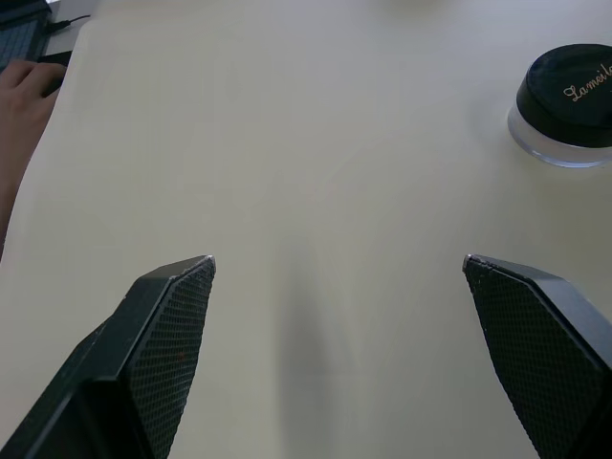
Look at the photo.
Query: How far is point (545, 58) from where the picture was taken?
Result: The depth is 167 millimetres.
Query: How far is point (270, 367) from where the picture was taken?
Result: The depth is 145 millimetres.
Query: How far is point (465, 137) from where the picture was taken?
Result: The depth is 184 millimetres.
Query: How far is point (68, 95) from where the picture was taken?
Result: The depth is 257 millimetres.
